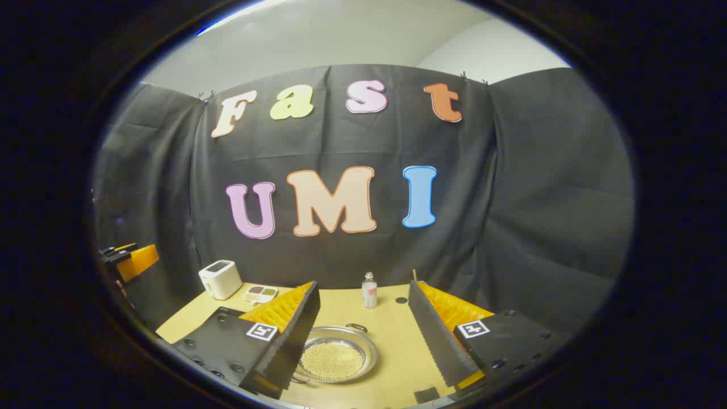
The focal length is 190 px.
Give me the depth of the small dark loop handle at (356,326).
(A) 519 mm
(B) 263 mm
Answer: (A) 519 mm
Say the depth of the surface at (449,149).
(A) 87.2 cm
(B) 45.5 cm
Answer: (A) 87.2 cm
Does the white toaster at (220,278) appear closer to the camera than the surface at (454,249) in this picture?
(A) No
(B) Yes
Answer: (B) Yes
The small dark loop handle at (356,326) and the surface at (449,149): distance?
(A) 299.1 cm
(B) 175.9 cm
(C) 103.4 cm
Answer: (C) 103.4 cm
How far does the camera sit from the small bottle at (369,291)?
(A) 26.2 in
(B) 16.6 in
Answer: (A) 26.2 in
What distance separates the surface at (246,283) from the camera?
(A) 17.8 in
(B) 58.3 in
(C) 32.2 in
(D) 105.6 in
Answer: (C) 32.2 in
